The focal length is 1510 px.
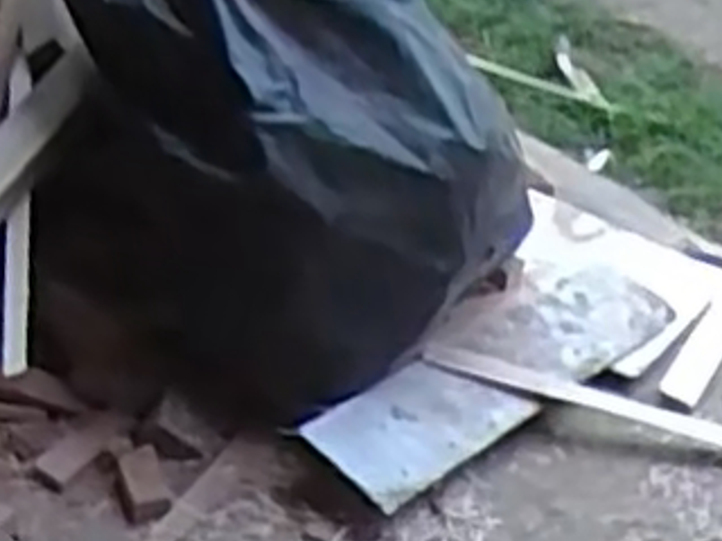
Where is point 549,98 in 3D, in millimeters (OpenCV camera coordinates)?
(203, -185, 1643)

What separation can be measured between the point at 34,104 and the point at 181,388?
21.9 cm

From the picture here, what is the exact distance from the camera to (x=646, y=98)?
1.706 m

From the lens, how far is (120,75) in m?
0.986

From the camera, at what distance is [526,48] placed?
1.790 metres

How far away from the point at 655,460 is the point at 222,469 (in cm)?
29.4

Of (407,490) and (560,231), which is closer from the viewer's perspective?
(407,490)

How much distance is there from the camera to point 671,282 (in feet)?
3.887

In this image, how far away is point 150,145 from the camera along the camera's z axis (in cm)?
96.9

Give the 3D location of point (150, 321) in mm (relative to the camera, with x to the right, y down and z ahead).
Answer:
(-139, 34, 999)

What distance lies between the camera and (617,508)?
98.9 cm

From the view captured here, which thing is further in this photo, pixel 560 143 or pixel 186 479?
pixel 560 143

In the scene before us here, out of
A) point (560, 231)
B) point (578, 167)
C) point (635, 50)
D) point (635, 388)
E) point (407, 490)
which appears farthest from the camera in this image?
point (635, 50)

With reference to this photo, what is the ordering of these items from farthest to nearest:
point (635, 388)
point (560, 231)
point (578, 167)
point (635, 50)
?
point (635, 50) → point (578, 167) → point (560, 231) → point (635, 388)

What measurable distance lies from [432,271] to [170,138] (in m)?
0.186

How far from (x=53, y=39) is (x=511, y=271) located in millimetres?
379

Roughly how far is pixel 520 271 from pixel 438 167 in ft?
0.674

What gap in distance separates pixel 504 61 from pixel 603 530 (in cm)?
88.3

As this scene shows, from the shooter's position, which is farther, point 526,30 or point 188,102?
point 526,30

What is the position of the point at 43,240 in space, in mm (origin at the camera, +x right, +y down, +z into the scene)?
(-211, -20, 1011)

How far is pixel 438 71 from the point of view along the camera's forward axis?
1023 mm

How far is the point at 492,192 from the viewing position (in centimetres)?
100.5

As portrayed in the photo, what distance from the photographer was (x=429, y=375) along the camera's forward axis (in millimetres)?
1031
